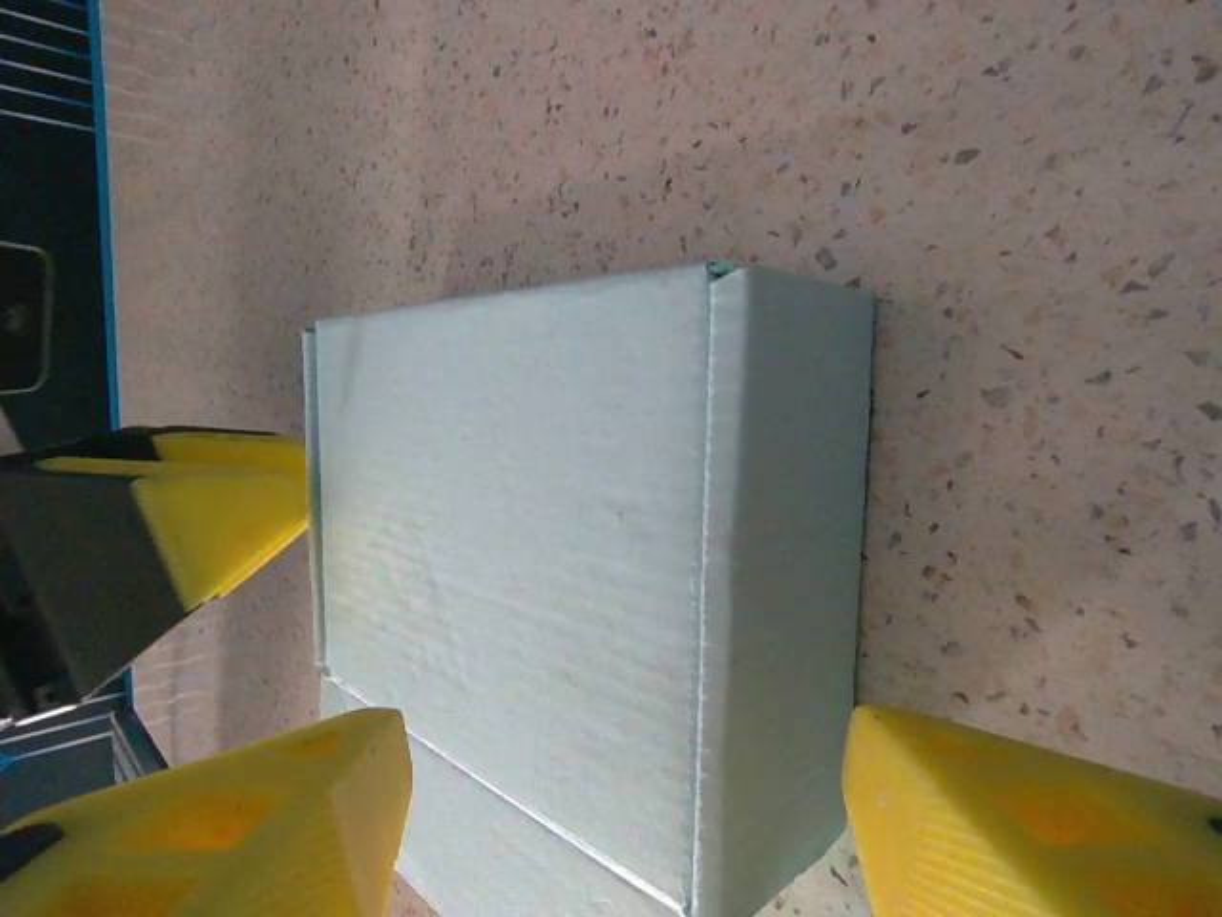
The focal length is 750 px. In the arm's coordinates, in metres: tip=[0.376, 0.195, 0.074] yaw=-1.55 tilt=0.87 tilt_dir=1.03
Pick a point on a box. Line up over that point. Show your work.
Box: at (592, 486)
Spot straight below the gripper: (759, 687)
Offset right in the image: about -0.027 m
Offset up in the image: about 0.030 m
Image right, in the arm's axes = (cos(yaw), sin(yaw)) = (cos(-1.55), sin(-1.55)) = (0.021, -1.000)
Image up, in the arm's axes = (-sin(yaw), cos(yaw)) = (1.000, 0.021)
Move = offset right * image right + offset up * image up = -0.027 * (0.021, -1.000) + 0.030 * (1.000, 0.021) = (0.029, 0.028) m
New position = tip + move = (0.376, 0.195) + (0.029, 0.028) = (0.405, 0.223) m
Distance to move = sqrt(0.029^2 + 0.028^2) = 0.040 m
Lined up already (within 0.02 m)? 0.040 >= 0.02, so no
